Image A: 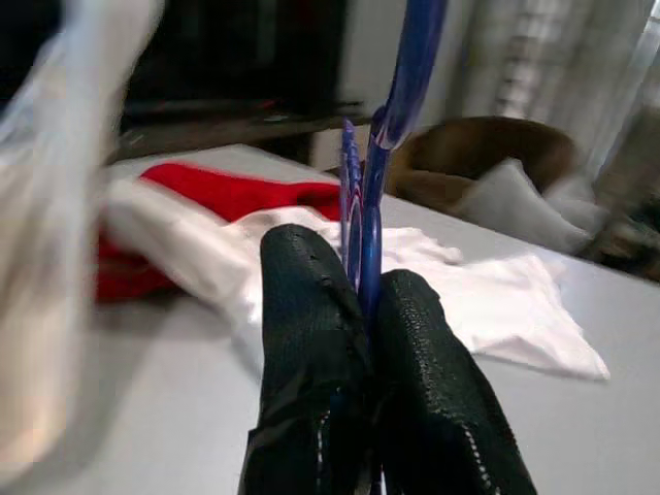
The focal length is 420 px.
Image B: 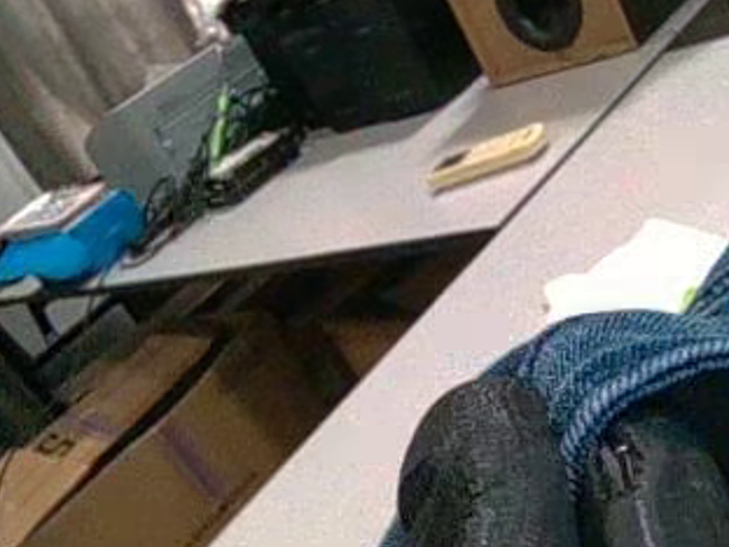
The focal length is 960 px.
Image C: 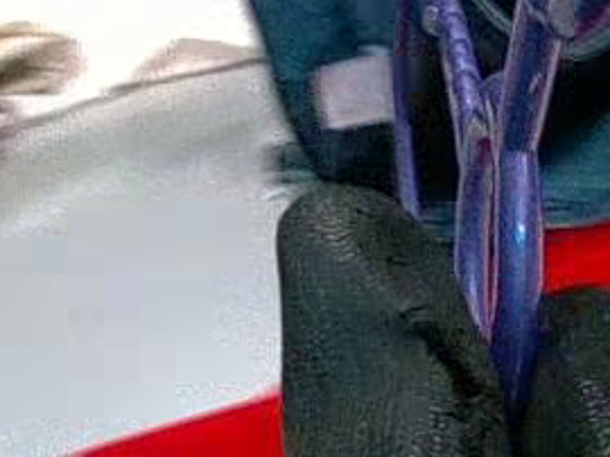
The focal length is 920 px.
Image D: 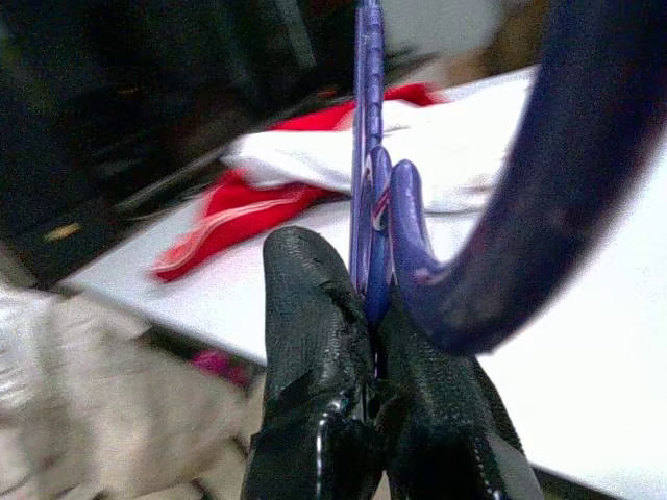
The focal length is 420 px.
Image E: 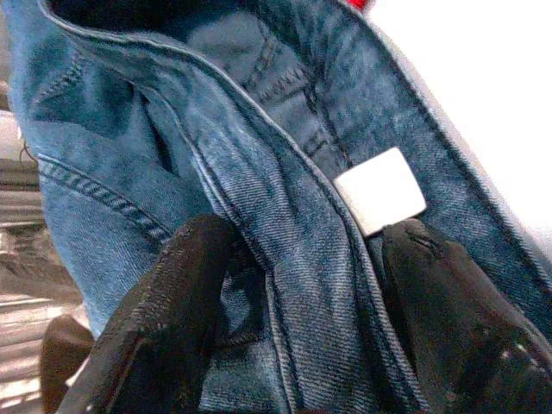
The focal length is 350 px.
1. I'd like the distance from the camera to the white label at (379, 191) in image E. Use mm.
I'd estimate 105 millimetres.
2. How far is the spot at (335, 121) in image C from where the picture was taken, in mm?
About 302 millimetres from the camera.
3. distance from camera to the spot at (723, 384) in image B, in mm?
85 millimetres.
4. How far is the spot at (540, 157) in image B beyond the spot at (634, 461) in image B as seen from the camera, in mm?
Just about 804 millimetres.
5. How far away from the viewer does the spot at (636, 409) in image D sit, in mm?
I'd estimate 177 millimetres.
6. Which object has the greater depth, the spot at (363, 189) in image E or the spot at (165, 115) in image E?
The spot at (165, 115) in image E is further.
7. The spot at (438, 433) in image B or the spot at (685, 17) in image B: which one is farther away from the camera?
The spot at (685, 17) in image B, I'd say.
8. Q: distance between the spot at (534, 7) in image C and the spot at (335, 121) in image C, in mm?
They're about 232 millimetres apart.
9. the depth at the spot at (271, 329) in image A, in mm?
About 70 millimetres.
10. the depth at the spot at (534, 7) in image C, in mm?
Around 71 millimetres.
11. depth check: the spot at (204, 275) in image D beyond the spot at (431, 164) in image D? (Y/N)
Y
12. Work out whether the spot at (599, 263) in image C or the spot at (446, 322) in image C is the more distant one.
The spot at (599, 263) in image C is farther.
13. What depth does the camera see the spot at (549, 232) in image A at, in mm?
The spot at (549, 232) in image A sits about 1103 millimetres away.
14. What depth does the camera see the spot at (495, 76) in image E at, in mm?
93 millimetres.
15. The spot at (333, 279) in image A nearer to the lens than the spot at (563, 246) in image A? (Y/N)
Y
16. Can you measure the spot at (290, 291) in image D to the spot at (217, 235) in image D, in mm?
I get 435 millimetres.
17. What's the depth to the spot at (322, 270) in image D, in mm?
76 millimetres.
